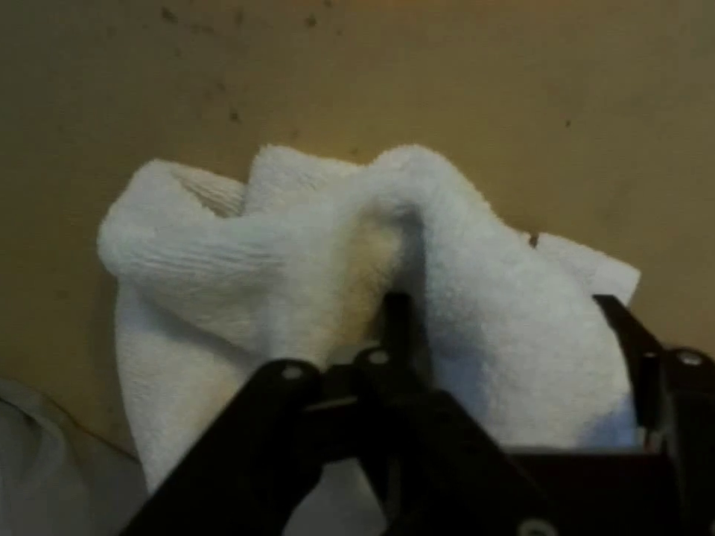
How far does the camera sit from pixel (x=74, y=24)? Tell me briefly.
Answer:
0.176 metres.
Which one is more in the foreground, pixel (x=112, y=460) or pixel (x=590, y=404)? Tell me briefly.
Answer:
pixel (x=590, y=404)
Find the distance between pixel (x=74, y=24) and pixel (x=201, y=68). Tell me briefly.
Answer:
Around 0.038 metres, point to point.
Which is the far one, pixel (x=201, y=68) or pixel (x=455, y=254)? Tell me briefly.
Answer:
Pixel (x=201, y=68), by depth.
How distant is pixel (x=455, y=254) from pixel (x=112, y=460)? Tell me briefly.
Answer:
The distance is about 0.229 metres.
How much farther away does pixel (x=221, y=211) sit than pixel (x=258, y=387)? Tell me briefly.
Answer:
Just about 0.087 metres.
